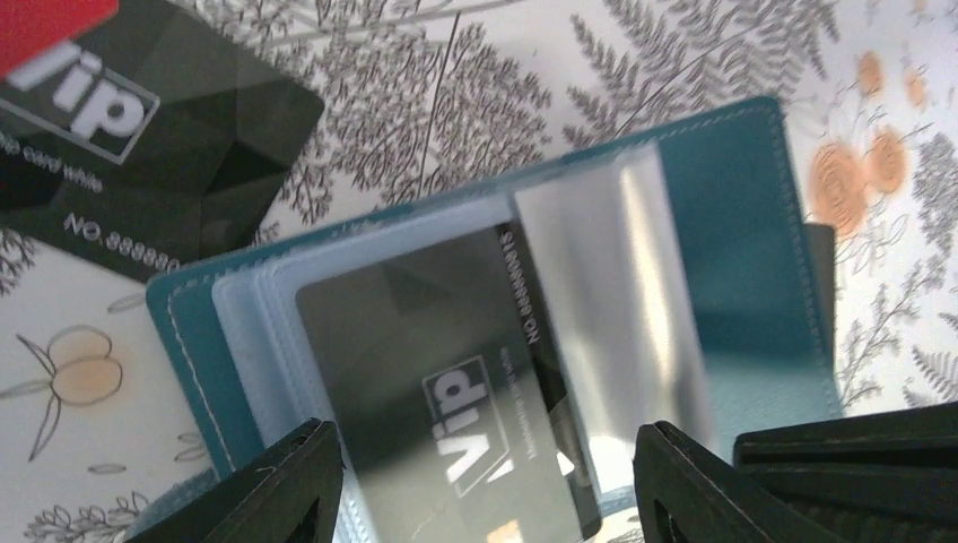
If something struck the red card at (37, 27) on its right as seen in the photo, would the red card at (37, 27) move toward the middle or the edge of the frame?

The edge.

Would the test x > width / 2 evaluate to true for the red card at (37, 27)?

No.

